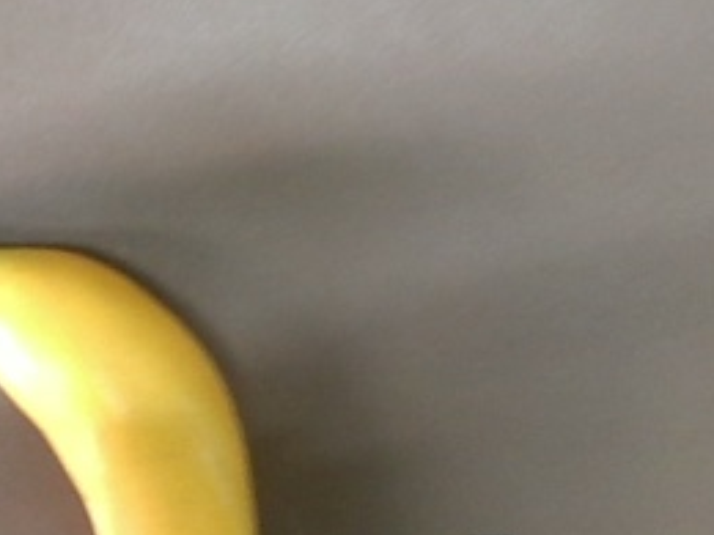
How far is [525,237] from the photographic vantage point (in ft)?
0.835

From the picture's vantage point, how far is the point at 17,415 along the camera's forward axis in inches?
9.98

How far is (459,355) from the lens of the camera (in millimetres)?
258

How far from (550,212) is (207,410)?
9.1 centimetres

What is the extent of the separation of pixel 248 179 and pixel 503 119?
6.1 centimetres

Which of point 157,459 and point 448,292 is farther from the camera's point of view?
point 448,292

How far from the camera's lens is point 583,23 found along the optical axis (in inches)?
9.71

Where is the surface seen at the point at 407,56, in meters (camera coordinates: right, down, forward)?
(0.011, -0.049, 0.245)

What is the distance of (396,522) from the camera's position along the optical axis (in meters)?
0.265

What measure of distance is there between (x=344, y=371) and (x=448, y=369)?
0.024 m

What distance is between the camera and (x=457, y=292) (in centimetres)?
25.6

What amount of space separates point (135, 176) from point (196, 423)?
5.9 cm

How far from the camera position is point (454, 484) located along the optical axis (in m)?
0.264

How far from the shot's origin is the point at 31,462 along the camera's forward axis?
25.6cm

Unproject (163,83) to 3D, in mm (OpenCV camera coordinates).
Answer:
(-45, -43, 242)

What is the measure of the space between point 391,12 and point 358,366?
0.273ft

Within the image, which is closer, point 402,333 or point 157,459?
point 157,459

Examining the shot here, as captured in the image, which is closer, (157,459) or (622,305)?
(157,459)

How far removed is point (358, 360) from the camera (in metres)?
0.257

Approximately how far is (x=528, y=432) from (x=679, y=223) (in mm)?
60

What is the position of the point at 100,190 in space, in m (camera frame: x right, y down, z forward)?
(-0.061, -0.018, 0.245)
